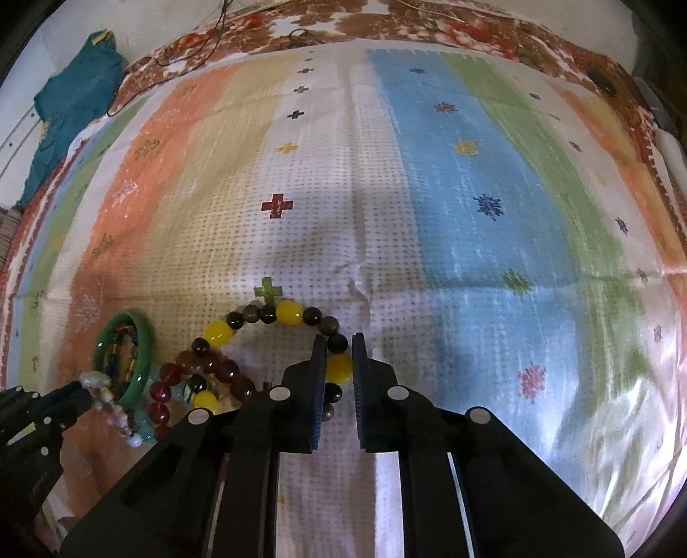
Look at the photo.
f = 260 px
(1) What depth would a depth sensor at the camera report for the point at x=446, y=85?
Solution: 22.9 cm
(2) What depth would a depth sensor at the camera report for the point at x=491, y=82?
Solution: 24.3 cm
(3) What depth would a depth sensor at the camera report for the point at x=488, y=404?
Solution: 10.9 cm
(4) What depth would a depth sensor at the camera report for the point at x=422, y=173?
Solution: 16.7 cm
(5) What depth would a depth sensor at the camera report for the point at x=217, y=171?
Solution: 18.5 cm
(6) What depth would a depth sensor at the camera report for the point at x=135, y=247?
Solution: 16.6 cm
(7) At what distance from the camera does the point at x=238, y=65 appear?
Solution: 29.5 cm
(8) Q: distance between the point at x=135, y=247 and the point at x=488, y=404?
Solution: 26.6 cm
